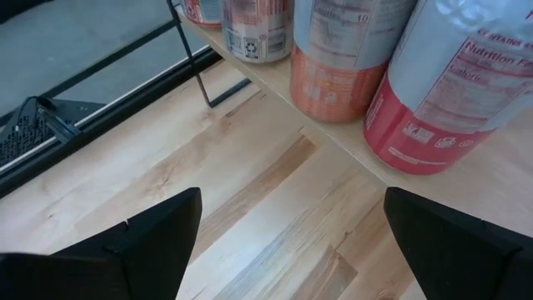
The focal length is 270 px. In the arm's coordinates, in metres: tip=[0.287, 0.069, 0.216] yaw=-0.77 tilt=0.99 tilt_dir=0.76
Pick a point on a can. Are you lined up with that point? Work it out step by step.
Can: pixel (455, 88)
Where the gripper would land if lowered straight down: (267, 290)
Error right in the image ≈ 0.069 m
Error up in the image ≈ 0.042 m
Image right, in the arm's axes = (cos(yaw), sin(yaw)) = (cos(-0.77), sin(-0.77)) = (0.718, -0.696)
Image up, in the arm's axes = (-sin(yaw), cos(yaw)) = (0.696, 0.718)
Move = error right * image right + error up * image up = 0.069 * (0.718, -0.696) + 0.042 * (0.696, 0.718) = (0.079, -0.018) m
New position = tip + move = (0.287, 0.069) + (0.079, -0.018) = (0.366, 0.051) m
Length of the move = sqrt(0.079^2 + (-0.018)^2) = 0.081 m
Lined up (within 0.02 m)? 0.081 >= 0.02, so no
